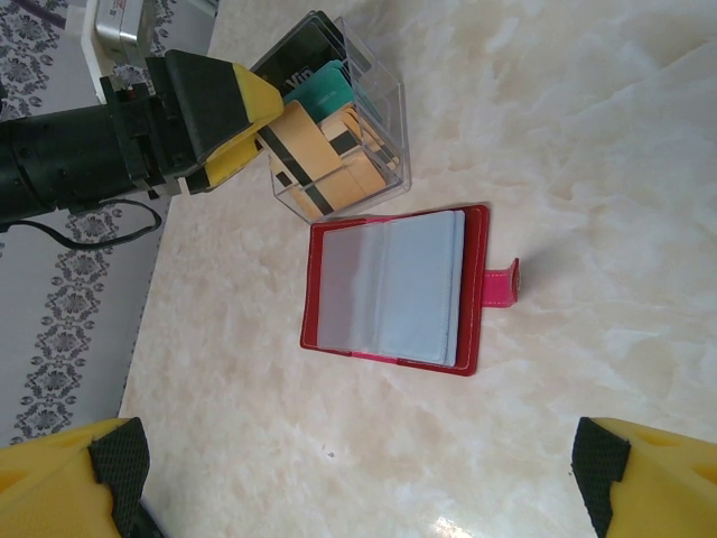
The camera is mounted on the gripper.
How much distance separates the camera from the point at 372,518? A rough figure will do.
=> 11 inches
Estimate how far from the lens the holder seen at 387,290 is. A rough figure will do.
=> 12 inches
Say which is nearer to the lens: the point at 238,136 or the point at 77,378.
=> the point at 238,136
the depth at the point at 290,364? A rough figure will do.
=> 15 inches
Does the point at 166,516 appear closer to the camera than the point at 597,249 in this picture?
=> no
